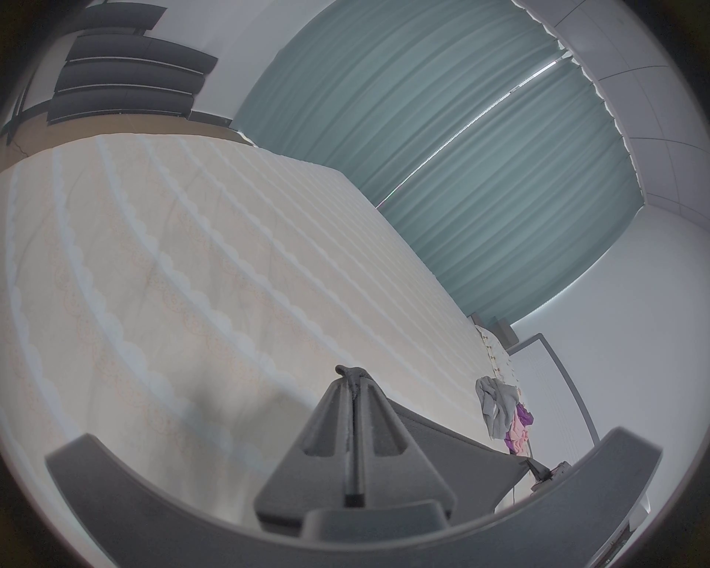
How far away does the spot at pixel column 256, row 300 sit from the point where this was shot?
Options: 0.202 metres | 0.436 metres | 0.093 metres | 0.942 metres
0.202 metres
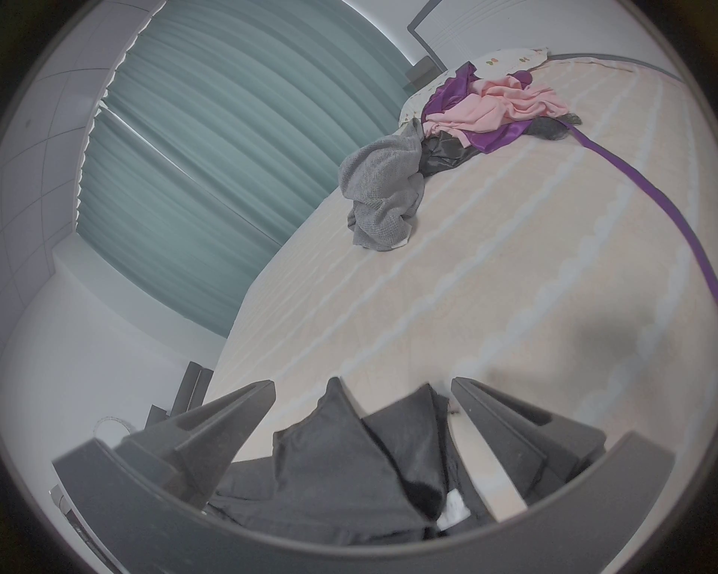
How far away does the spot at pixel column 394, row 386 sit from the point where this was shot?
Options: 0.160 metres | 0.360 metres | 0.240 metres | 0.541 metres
0.160 metres
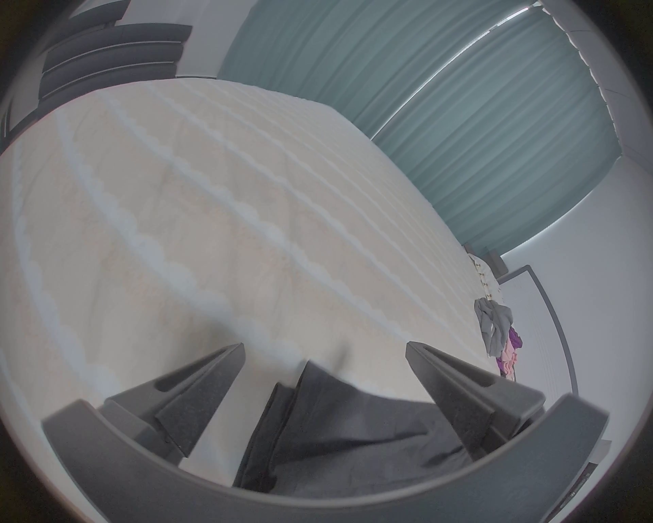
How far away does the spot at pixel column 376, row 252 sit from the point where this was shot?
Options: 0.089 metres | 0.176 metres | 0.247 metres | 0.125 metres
0.247 metres
